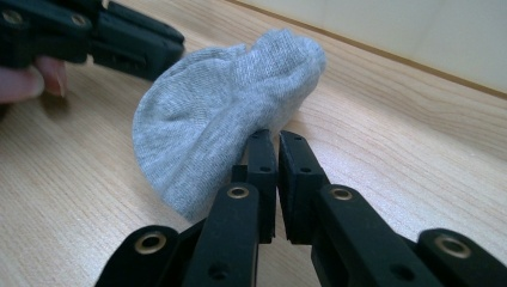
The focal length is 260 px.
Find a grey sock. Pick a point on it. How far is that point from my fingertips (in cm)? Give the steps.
Where the fingertips would meet: at (273, 158), depth: about 11.2 cm
Grey sock: at (233, 91), depth: about 9.6 cm
Forward = object depth - fingertip depth = 9.6 - 11.2 = -1.6 cm
Right of the fingertips: about -1.6 cm
Down from the fingertips: about -2.6 cm
Straight-line distance = sqrt(forward^2 + right^2 + down^2) = sqrt((-1.6)^2 + (-1.6)^2 + (-2.6)^2) = 3.4 cm
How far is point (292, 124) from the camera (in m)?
0.141
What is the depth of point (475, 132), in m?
0.131
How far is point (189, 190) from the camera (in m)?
0.089
